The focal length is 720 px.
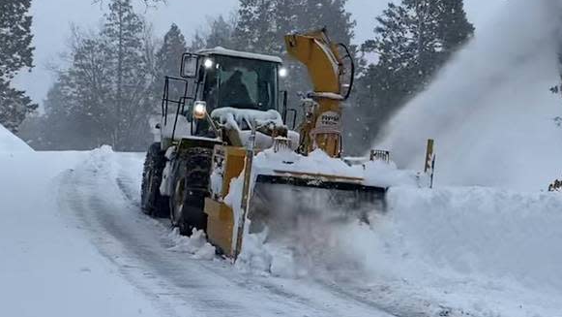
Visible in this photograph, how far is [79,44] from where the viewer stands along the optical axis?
2282 inches

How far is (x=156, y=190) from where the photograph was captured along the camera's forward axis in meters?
12.3

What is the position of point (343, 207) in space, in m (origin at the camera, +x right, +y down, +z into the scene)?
(0.77, 0.60, 8.94)

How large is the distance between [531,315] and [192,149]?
224 inches

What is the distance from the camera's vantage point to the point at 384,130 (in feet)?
49.0

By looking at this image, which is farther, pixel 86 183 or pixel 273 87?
pixel 86 183

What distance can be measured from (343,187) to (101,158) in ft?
52.6

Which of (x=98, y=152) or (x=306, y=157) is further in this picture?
(x=98, y=152)

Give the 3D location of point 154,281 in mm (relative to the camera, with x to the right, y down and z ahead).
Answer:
(-1214, 1170, 6955)

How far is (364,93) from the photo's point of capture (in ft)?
107

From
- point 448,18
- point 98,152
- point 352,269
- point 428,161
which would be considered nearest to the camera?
point 352,269

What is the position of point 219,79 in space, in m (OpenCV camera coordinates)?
(-0.97, -1.24, 11.25)

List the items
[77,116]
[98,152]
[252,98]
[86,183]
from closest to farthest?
[252,98] < [86,183] < [98,152] < [77,116]

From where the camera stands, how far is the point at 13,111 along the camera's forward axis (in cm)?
4280

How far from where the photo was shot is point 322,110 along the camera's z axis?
10.1 metres

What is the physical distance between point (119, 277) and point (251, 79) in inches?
205

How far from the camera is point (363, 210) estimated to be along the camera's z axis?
29.5 feet

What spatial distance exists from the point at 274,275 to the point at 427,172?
2.78m

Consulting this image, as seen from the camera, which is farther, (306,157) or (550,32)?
(550,32)

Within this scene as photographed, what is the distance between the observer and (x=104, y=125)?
5670 centimetres

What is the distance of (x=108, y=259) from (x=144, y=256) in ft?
1.72

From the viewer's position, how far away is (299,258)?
815 centimetres

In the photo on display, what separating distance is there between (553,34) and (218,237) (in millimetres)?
5780
